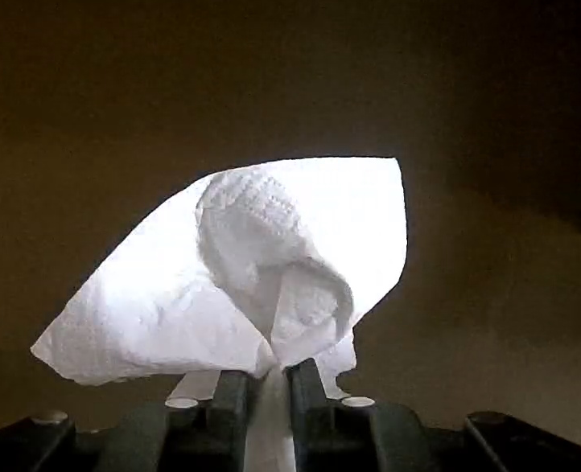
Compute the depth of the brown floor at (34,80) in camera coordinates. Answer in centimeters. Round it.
46 cm

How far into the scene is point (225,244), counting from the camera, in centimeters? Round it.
14 cm

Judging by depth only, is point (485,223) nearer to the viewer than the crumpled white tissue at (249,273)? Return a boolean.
false

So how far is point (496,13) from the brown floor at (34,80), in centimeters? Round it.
42 cm

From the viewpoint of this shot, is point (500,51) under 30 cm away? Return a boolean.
false

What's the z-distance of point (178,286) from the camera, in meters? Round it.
0.14 m

